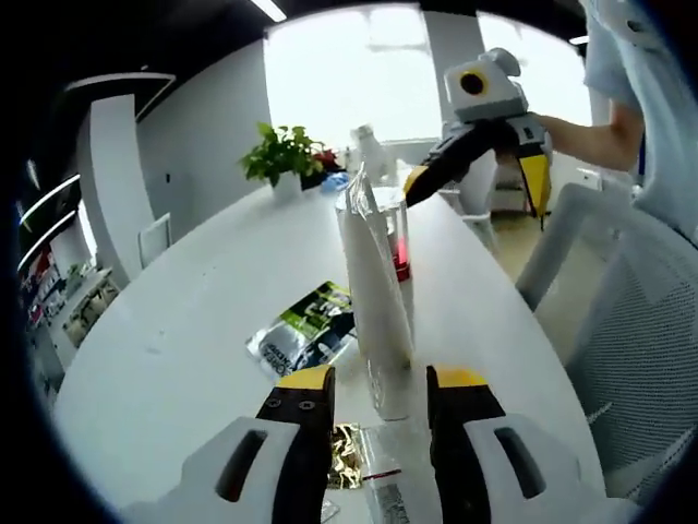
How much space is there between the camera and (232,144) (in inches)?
73.58

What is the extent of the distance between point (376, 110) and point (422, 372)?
2.383 m

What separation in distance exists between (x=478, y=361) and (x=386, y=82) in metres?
2.485

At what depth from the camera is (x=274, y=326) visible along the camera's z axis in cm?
27.8

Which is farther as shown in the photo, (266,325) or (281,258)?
(281,258)

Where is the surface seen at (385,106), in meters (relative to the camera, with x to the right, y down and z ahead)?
(0.142, -1.611, 1.889)

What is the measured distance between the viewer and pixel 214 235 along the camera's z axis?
0.724 meters

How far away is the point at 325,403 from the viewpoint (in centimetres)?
7.8

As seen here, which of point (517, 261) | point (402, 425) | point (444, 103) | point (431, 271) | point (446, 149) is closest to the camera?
point (402, 425)

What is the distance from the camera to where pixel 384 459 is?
0.135m

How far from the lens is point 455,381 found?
0.087 m

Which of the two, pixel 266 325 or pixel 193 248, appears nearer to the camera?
pixel 266 325

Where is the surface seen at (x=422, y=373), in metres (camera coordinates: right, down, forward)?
(0.049, 0.101, 0.200)

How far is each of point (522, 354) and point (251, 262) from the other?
51.1cm

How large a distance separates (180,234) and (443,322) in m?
3.335

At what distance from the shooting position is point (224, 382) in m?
0.205

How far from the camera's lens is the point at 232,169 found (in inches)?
79.22

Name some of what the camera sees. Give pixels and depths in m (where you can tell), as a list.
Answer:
- white bottle (371,150): 0.862 m
- white tube (377,288): 0.069 m
- plant (285,152): 0.836 m
- pump bottle (397,233): 0.129 m
- mesh chair (644,349)
- clear packet (395,486)
